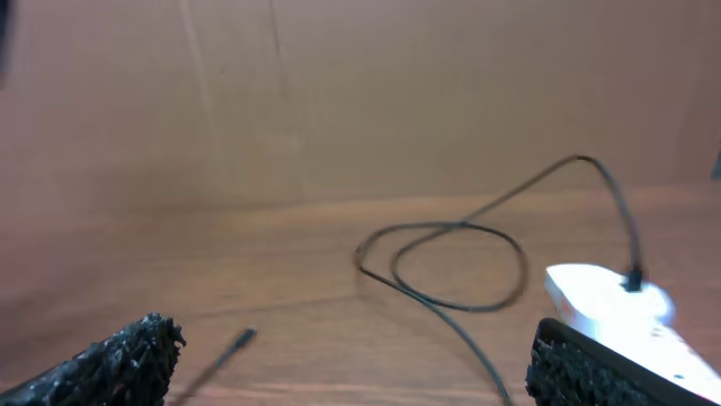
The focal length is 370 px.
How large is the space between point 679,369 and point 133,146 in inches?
30.31

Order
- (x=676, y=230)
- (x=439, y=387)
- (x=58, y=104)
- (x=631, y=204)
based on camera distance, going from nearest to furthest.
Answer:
(x=439, y=387), (x=676, y=230), (x=631, y=204), (x=58, y=104)

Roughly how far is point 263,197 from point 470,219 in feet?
1.184

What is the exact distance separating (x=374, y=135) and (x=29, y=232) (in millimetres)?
667

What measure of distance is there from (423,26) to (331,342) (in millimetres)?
443

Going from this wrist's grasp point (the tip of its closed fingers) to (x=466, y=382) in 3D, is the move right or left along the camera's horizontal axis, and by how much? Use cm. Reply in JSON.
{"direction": "right", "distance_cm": 8.8}

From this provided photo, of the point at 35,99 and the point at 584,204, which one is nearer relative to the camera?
the point at 584,204

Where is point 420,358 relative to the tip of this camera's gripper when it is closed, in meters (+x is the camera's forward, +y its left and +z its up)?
(0.225, -0.056, -0.102)

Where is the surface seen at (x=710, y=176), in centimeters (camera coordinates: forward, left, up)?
(57.0, -55.6, 4.0)

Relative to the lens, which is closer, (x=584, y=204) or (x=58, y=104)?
(x=584, y=204)

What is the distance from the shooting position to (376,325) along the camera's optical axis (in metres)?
0.361

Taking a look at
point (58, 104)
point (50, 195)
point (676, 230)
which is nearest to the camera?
point (676, 230)

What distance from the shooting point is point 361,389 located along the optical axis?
0.297 meters

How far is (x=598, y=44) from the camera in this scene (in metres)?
0.513

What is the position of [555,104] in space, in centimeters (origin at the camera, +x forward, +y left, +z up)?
(55.1, -30.2, 14.8)

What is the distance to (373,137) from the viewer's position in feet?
1.963

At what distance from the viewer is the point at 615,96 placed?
1.763 feet

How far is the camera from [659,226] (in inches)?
18.24

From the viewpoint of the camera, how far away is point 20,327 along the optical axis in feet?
1.385

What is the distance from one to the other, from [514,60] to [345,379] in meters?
0.486

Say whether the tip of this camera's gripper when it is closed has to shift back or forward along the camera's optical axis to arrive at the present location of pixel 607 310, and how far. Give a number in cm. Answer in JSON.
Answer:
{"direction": "forward", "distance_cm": 18.0}

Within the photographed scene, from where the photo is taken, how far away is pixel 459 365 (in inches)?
12.05

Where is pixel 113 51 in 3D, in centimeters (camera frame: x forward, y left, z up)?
(58.4, 39.3, 24.3)

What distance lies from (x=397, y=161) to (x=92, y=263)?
0.494 meters

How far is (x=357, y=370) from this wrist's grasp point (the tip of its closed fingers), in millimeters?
246

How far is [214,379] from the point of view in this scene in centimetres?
32.3

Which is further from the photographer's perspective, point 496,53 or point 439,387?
point 496,53
